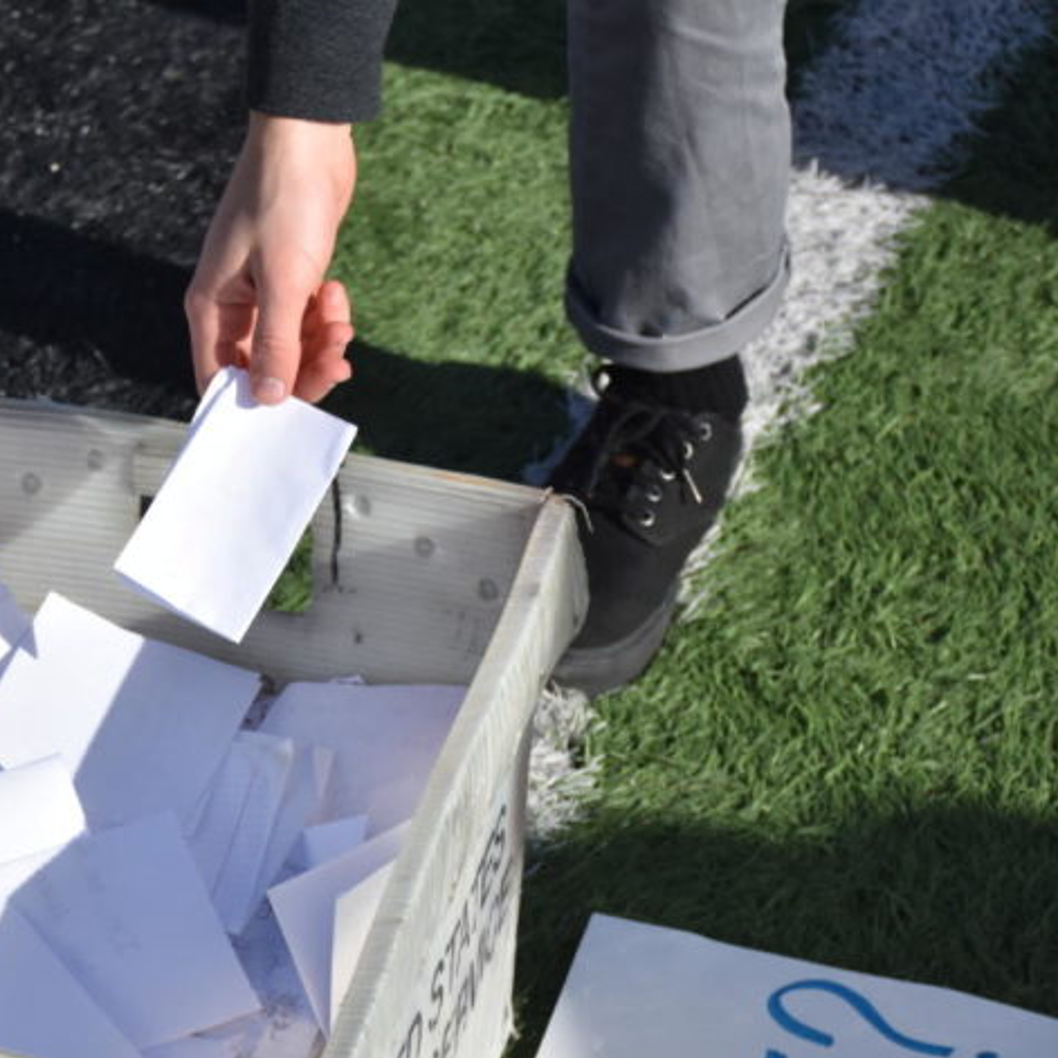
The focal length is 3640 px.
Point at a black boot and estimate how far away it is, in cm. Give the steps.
Pixel: (645, 508)
Endpoints: (591, 692), (681, 378)
Apparent size = sqrt((681 - 591)^2 + (692 - 378)^2) = 327 px
Actual size ≈ 19.5 cm
Depth = focal length * actual size / apparent size = 3640 * 19.5 / 327 = 217.1 cm
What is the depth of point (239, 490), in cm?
178.8
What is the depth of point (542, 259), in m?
2.496
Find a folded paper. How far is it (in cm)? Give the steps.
Pixel: (234, 504)
Endpoints: (174, 607), (295, 398)
Apparent size = sqrt((295 - 174)^2 + (607 - 398)^2) = 241 px
Actual size ≈ 11.8 cm
Depth = focal length * actual size / apparent size = 3640 * 11.8 / 241 = 178.2 cm
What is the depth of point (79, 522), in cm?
193.2
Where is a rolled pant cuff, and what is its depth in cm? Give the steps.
Pixel: (679, 342)
Endpoints: (580, 340), (773, 317)
Apparent size = sqrt((773 - 580)^2 + (340 - 317)^2) = 194 px
Actual size ≈ 11.4 cm
Depth = focal length * actual size / apparent size = 3640 * 11.4 / 194 = 213.9 cm
